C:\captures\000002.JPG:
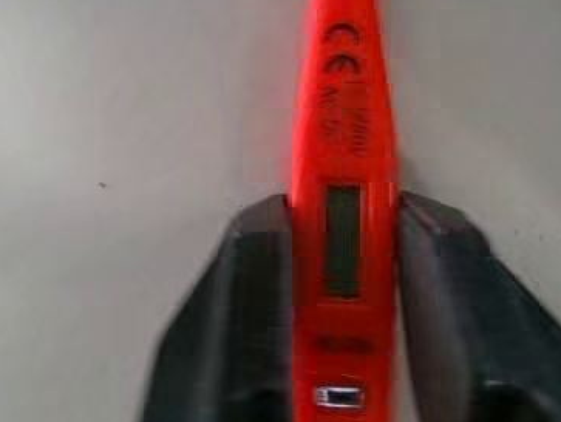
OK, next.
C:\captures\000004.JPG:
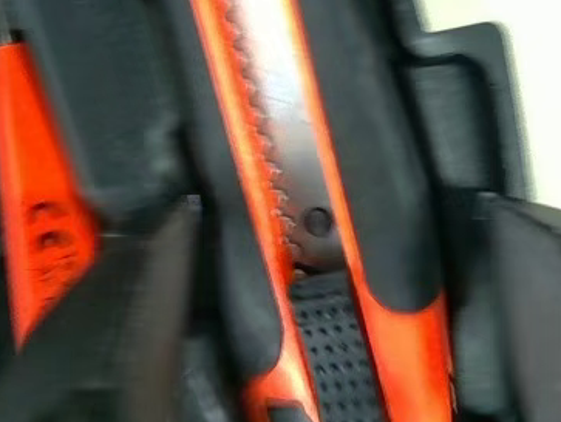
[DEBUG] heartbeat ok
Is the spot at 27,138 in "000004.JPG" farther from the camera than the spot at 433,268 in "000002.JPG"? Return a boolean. true
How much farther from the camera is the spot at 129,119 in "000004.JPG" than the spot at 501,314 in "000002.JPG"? 2.6cm
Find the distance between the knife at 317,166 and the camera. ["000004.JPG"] ~10.2cm
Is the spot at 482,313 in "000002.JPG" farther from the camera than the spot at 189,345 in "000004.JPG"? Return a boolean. false
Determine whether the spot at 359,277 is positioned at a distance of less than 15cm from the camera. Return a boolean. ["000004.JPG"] true
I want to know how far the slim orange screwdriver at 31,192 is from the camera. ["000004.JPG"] ~9.8cm
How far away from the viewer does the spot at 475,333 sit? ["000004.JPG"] ~10.4cm
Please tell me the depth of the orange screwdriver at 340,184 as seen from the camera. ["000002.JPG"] ~9.1cm
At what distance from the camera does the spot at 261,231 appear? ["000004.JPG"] ~10.2cm
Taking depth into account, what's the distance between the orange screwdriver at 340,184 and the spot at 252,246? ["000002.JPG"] ~1.8cm
